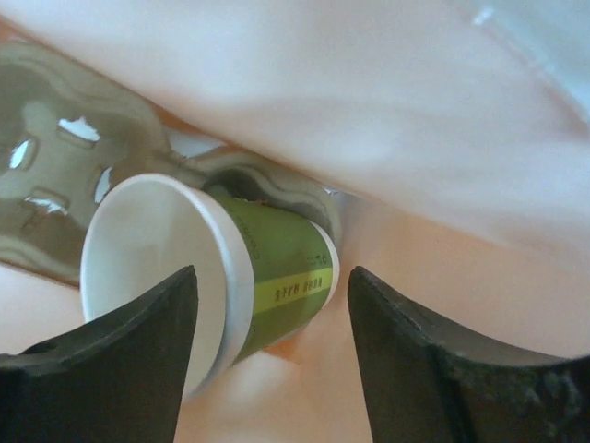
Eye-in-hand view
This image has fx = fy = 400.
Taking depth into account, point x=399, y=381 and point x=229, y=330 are 2.9 in apart.
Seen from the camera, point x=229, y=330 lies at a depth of 5.7 in.
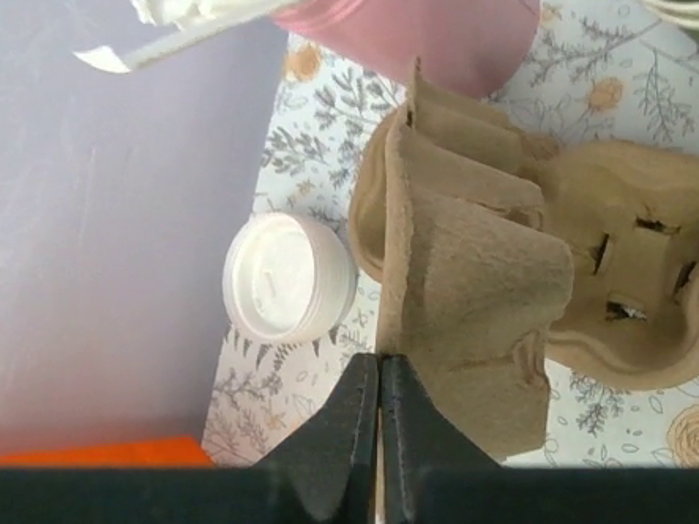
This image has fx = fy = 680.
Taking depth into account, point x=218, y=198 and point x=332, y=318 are 7.1 in apart.
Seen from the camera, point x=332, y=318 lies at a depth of 18.7 in.
